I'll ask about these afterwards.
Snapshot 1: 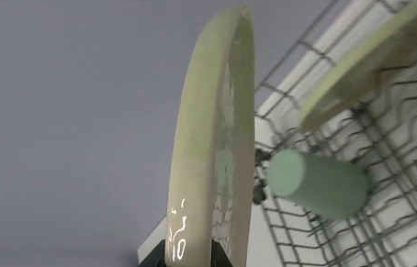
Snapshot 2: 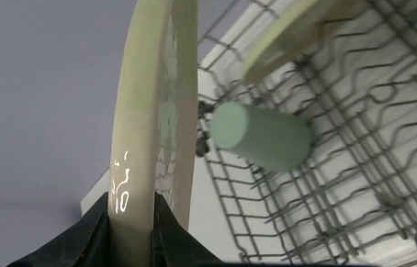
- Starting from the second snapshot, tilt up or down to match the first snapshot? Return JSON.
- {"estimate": "up"}
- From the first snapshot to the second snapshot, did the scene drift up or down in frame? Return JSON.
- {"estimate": "up"}
